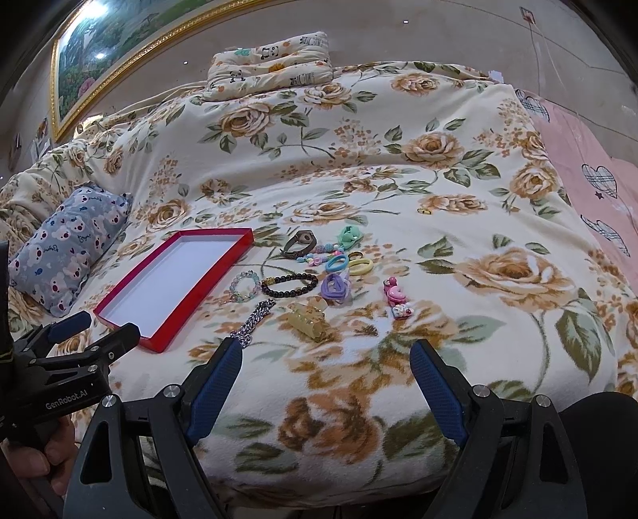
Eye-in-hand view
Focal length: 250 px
(1) Range to the spot at x=251, y=357? Spell it out.
Solution: Two hundred twenty-four millimetres
(2) does the camera sit more than 400 millimetres from the spot at x=429, y=124
(Y/N)
Solution: Y
(3) What distance separates the spot at x=263, y=429 from the camera? Spell it out.
Solution: One hundred seventy millimetres
(4) If I'm looking through this camera, how far away is the spot at x=381, y=258? Spell it out.
Solution: Three hundred thirty-eight millimetres
(5) So how far away from us is the spot at x=452, y=324 in this picture? Spell it out.
Solution: Two hundred fifteen millimetres
(6) Please compute the straight-line distance between the spot at x=263, y=429 and the spot at x=403, y=124. Spell it out.
Solution: Seven hundred ninety-one millimetres
(7) Judging from the image, how far is the spot at x=429, y=124 from the spot at x=381, y=258? Spell it out.
Solution: Five hundred seventy millimetres
